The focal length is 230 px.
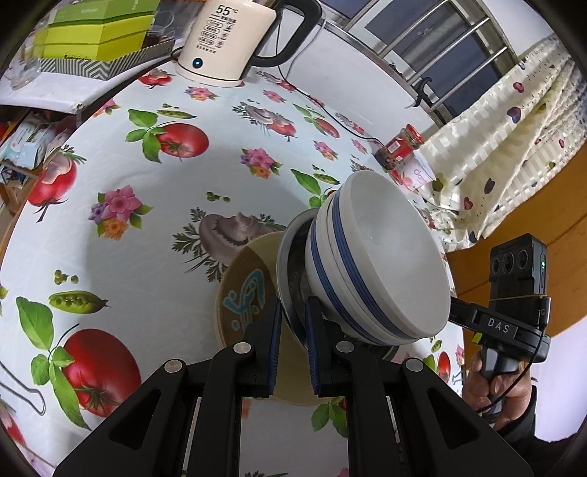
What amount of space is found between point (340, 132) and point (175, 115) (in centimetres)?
39.2

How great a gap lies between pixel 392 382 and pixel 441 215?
85.9 cm

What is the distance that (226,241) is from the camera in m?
0.202

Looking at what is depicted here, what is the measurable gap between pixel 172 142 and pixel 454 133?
0.851 m

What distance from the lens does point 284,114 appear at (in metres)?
0.386

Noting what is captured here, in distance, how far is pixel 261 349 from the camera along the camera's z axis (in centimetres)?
8.0

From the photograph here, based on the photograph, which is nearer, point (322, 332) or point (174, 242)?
point (322, 332)

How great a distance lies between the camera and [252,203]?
9.43 inches

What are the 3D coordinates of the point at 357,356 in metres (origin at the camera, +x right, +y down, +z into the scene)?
(0.024, 0.040, 0.072)

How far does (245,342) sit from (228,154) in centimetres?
23.7

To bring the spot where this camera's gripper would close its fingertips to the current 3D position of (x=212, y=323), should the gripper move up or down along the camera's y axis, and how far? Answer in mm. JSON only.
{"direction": "down", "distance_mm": 26}

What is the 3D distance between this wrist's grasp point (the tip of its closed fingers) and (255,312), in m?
0.044

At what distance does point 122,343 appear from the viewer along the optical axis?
11.7 centimetres

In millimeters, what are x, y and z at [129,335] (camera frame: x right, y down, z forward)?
(-117, 64, 123)

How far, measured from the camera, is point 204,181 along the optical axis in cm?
21.7

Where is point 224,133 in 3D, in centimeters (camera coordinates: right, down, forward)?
(-9.1, -15.2, 26.7)

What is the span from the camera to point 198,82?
0.295m

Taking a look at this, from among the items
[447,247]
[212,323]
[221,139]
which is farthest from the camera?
[447,247]

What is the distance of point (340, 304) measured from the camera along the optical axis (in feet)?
0.347

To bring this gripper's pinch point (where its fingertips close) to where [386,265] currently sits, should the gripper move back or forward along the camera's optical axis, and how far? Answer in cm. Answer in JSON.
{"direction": "forward", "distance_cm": 2.5}

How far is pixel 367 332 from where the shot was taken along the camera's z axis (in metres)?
0.106

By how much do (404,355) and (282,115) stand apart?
0.454 m

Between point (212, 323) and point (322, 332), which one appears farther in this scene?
point (212, 323)

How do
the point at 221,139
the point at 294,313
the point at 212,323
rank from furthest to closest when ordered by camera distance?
the point at 221,139, the point at 212,323, the point at 294,313

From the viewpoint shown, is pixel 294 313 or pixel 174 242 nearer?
pixel 294 313

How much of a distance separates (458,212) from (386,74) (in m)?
0.577

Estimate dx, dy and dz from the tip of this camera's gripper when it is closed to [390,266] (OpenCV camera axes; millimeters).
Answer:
(73, -20, 24)
